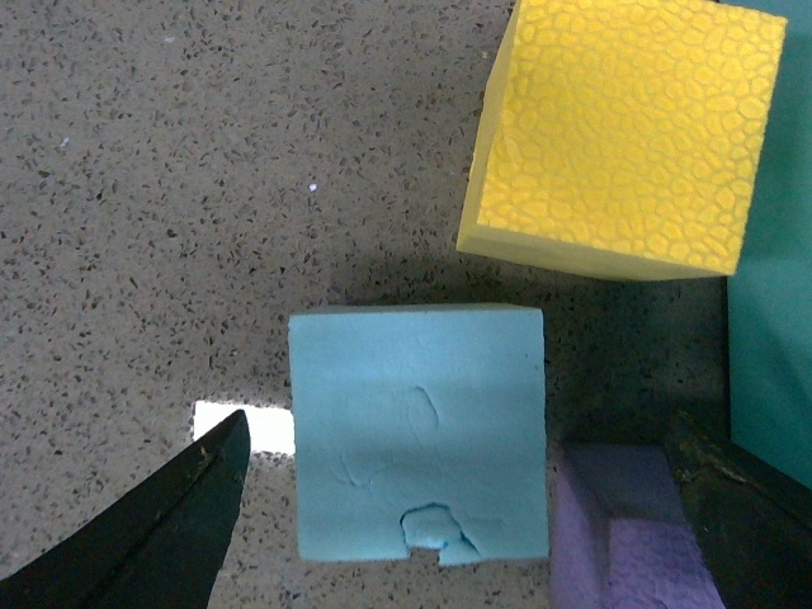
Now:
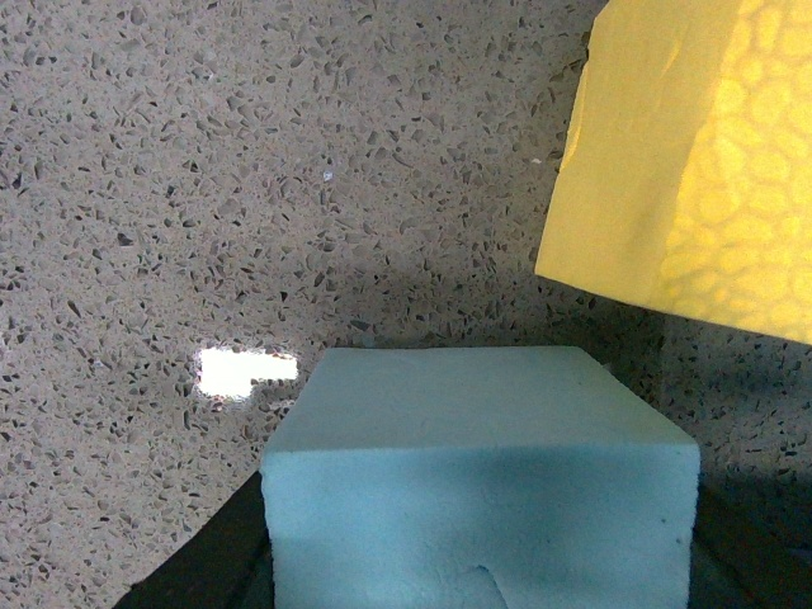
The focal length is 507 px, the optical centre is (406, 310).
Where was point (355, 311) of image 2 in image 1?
[333, 279]
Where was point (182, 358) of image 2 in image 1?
[209, 316]
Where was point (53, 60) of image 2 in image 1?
[130, 115]
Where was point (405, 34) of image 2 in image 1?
[363, 95]
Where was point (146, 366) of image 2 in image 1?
[183, 323]
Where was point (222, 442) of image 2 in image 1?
[236, 378]
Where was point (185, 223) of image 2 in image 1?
[215, 221]
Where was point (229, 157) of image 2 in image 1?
[245, 176]
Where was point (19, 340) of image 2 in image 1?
[93, 307]
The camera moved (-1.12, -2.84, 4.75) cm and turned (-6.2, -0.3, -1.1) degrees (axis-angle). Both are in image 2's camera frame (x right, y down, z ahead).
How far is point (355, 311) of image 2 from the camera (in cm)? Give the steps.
Match in image 1: (333, 279)
Lens distortion: small
With the camera's turn undone = (333, 279) rotated by (6.2, 0.3, 1.1) degrees = (336, 222)
Disparity in y = 222 − 311 = -89 px
Pixels from centre = 222 − 310 = -88 px
Depth = (focal length × move down − pixels from centre × move ahead) / disparity = (507 × (-2.84) − (-88) × 4.75) / (-89) = (-1439.88 − (-418)) / (-89) = -1021.88 / (-89) = 11.5 cm
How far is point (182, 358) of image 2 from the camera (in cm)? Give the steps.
Match in image 1: (209, 316)
Lens distortion: small
With the camera's turn undone = (209, 316) rotated by (6.2, 0.3, 1.1) degrees = (212, 257)
Disparity in y = 257 − 358 = -101 px
Pixels from centre = 257 − 310 = -53 px
Depth = (focal length × move down − pixels from centre × move ahead) / disparity = (507 × (-2.84) − (-53) × 4.75) / (-101) = (-1439.88 − (-251.75)) / (-101) = -1188.13 / (-101) = 11.8 cm
